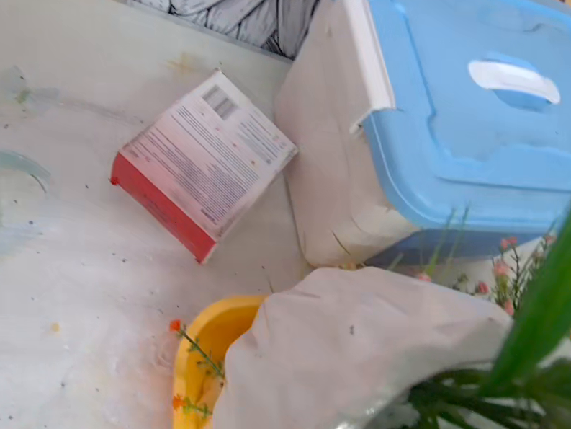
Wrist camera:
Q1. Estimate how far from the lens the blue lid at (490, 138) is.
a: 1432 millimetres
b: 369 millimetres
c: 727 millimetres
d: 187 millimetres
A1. b

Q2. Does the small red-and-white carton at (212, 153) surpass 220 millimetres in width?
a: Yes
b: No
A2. b

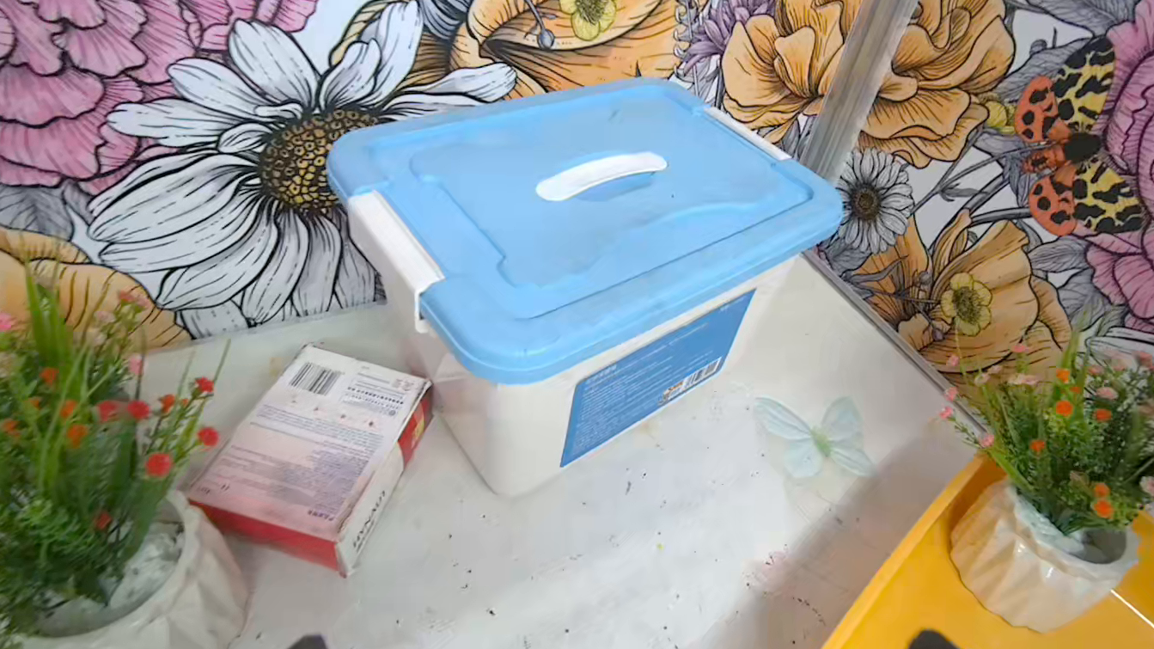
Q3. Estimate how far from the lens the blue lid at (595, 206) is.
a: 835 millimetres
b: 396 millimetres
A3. b

